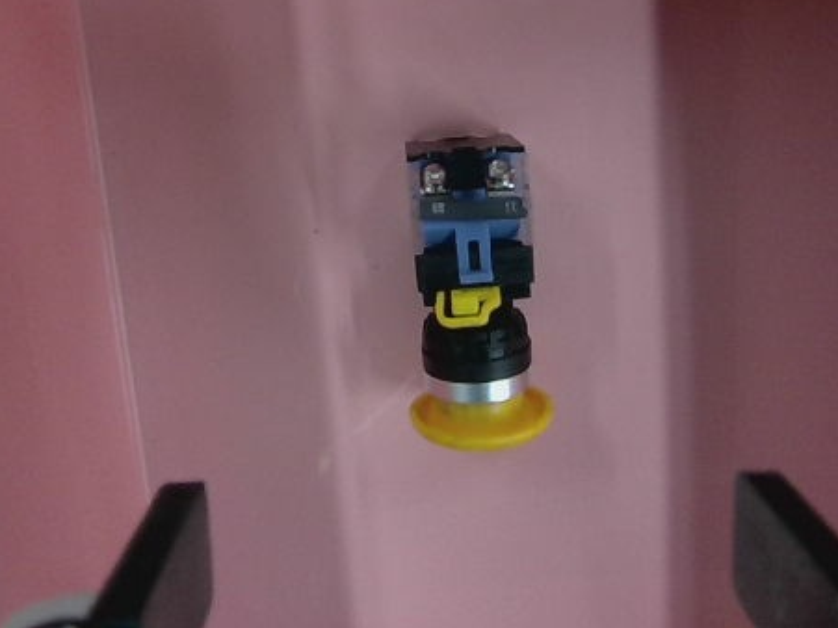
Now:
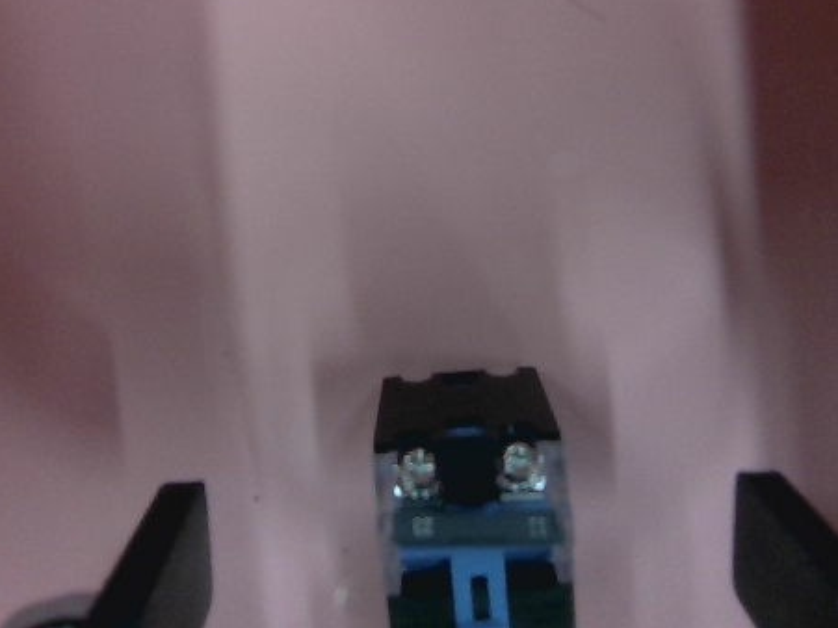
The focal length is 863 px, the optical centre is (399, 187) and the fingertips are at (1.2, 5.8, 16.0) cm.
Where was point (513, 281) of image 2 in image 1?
[494, 72]
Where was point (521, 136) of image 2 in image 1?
out of view
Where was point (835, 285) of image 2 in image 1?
[712, 78]
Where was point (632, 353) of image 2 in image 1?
[572, 123]
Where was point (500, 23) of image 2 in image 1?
out of view
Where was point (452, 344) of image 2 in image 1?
[452, 116]
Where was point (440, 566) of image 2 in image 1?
[449, 235]
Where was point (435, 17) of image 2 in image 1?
out of view
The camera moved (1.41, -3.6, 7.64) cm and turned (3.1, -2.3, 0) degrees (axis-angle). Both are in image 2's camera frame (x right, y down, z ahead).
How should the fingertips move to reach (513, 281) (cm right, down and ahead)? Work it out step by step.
Same point in image 1: (494, 72)
Lens distortion: small
Corrected for the turn = (494, 72) rotated by (-3.1, 2.3, 0) degrees = (529, 119)
Shift in y = 119 − 281 = -162 px
Pixels from centre = 119 − 187 = -68 px
Depth = (focal length × move down − pixels from centre × move ahead) / shift = (863 × (-3.6) − (-68) × 7.64) / (-162) = (-3106.8 − (-519.52)) / (-162) = -2587.28 / (-162) = 16.0 cm
Right of the camera = (x − centre x) × depth / focal length = (513 − 399) × 16.0 / 863 = 2.1 cm
Down from the camera = (y − centre y) × depth / focal length = (281 − 187) × 16.0 / 863 = 1.7 cm
Offset = (right, down, depth) − fingertips = (2.1, 1.7, 16.0) − (1.2, 5.8, 16.0) = (0.9, -4.1, 0.0) cm
If I closed now, would that point be between the fingertips? no
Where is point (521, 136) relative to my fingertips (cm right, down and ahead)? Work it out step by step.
Same point in image 1: out of view, so can't triangulate
Depth ≈ 16.1 cm
Right of the camera = (x − centre x) × depth / focal length = (521 − 399) × 16.1 / 863 = 2.3 cm
Down from the camera = (y − centre y) × depth / focal length = (136 − 187) × 16.1 / 863 = -1.0 cm
Offset = (right, down, depth) − fingertips = (2.3, -1.0, 16.1) − (1.2, 5.8, 16.0) = (1.1, -6.8, 0.1) cm
If I closed now, would that point be between the fingertips? no
